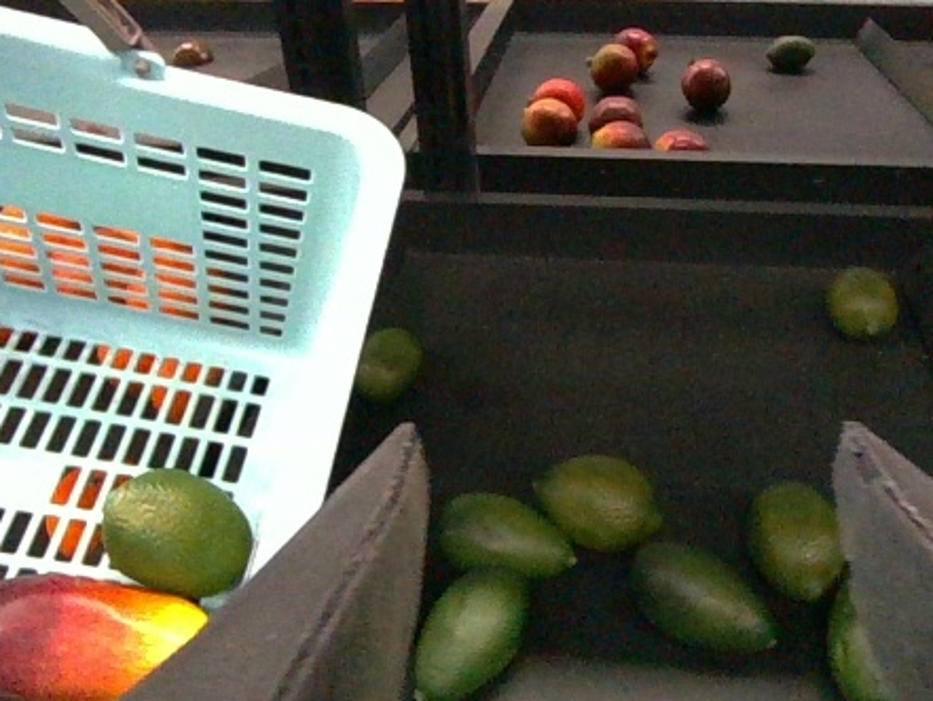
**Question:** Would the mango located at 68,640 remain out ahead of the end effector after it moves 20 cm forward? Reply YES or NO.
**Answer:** NO

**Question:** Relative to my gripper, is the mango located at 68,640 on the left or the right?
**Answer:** left

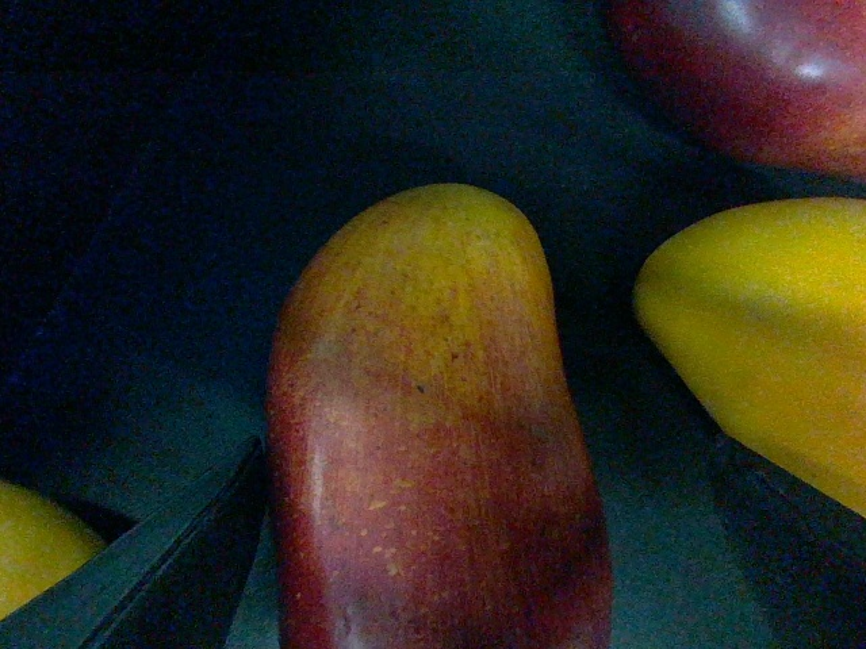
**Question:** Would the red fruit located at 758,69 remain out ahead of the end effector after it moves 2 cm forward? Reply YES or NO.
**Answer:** YES

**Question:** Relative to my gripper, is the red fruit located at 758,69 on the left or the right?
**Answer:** right

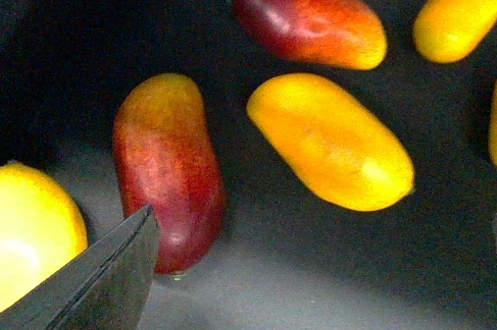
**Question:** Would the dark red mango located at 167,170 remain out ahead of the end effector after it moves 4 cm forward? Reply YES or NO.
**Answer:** YES

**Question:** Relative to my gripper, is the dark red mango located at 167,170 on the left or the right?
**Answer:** left

